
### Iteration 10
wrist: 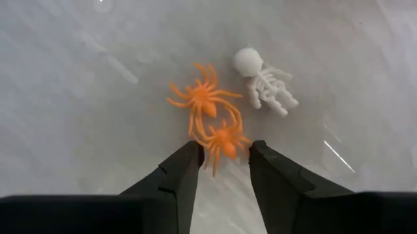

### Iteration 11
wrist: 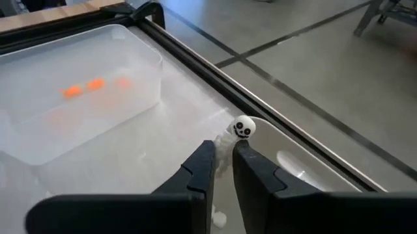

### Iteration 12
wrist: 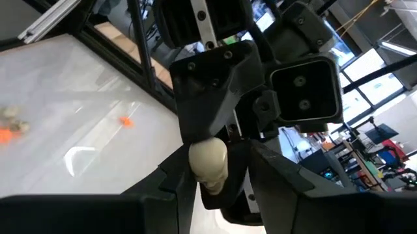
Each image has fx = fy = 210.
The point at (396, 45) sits 341.2 cm from the camera.
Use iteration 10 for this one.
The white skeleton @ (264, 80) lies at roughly 9.3 cm from the camera.
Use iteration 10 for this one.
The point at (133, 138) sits 10.2 cm from the camera.
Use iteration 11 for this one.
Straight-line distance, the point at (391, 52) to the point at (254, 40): 135.4 cm.
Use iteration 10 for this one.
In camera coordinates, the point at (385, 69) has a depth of 9.7 cm.
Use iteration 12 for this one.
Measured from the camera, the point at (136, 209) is 3.4 cm away.
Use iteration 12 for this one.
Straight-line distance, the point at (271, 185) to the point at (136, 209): 5.7 cm.
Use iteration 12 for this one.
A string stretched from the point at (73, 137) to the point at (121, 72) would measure 24.4 cm.
